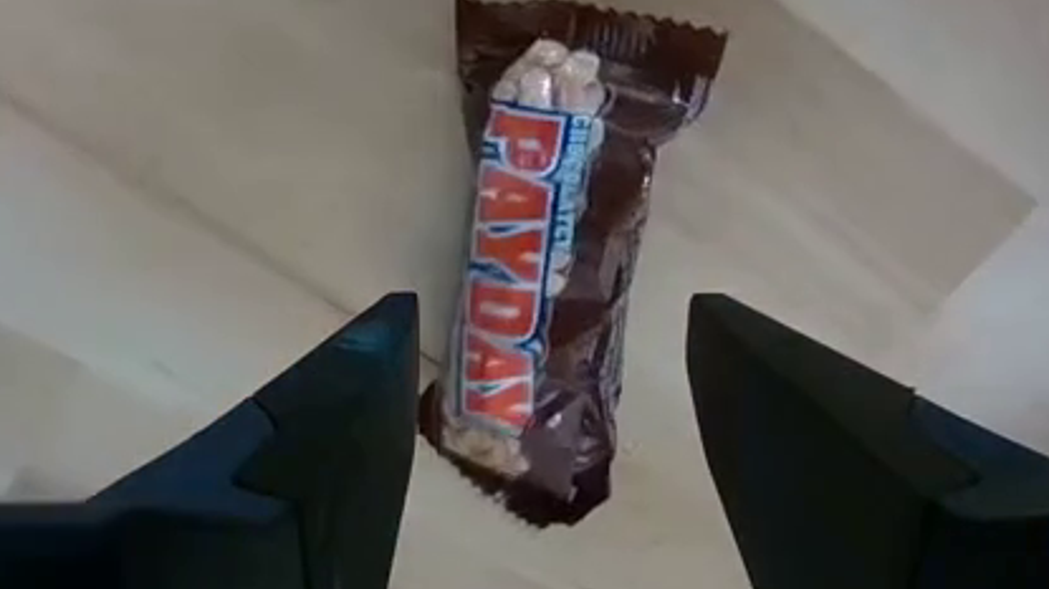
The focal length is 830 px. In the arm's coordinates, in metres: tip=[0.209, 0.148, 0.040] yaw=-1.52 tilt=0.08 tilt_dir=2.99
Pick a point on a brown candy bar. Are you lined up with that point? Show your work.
Brown candy bar: pixel (552, 254)
Spot straight below the gripper: (564, 248)
Gap right in the image ≈ -0.002 m
Gap up in the image ≈ -0.001 m
Image right, in the arm's axes = (cos(yaw), sin(yaw)) = (cos(-1.52), sin(-1.52)) = (0.051, -0.999)
Image up, in the arm's axes = (-sin(yaw), cos(yaw)) = (0.999, 0.051)
Move = gap right · image right + gap up · image up = -0.002 · (0.051, -0.999) + (-0.001) · (0.999, 0.051) = (-0.001, 0.002) m
Goal = tip + move = (0.209, 0.148) + (-0.001, 0.002) = (0.208, 0.150) m
Length of the move = √((-0.001)² + 0.002²) = 0.002 m
Lined up (within 0.02 m)? 0.002 < 0.02, so yes
